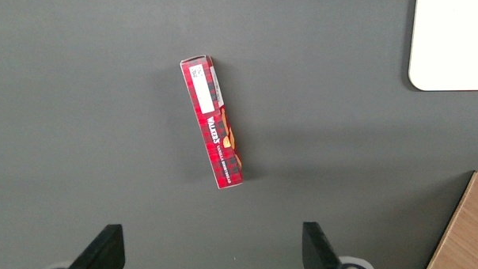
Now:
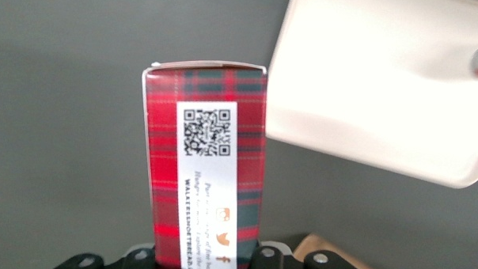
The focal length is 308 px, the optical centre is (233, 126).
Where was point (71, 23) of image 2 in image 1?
[240, 44]
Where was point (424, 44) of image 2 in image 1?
out of view
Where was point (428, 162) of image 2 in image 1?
out of view
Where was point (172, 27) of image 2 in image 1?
[322, 23]
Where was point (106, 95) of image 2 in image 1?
[276, 94]
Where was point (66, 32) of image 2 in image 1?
[237, 52]
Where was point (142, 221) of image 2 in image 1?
[323, 196]
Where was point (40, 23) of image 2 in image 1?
[215, 51]
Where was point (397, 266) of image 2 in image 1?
out of view
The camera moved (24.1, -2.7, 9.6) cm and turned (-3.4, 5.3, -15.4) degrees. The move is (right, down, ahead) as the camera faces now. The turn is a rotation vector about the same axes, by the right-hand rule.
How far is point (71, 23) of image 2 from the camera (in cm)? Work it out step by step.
In image 1: (240, 44)
Lens distortion: small
Corrected for the turn = (240, 44) rotated by (3.4, -5.3, 15.4) degrees = (236, 25)
Shift in x = 236 - 71 = 165 px
Pixels from centre = 236 - 233 = 3 px
Depth = (focal length × move right - pixels from centre × move ahead) / shift = (308 × 24.1 - 3 × 9.6) / 165 = (7422.8 - 28.8) / 165 = 7394 / 165 = 44.8 cm
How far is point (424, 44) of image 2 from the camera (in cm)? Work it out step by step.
In image 1: out of view, so can't triangulate
Estimated depth ≈ 43.9 cm
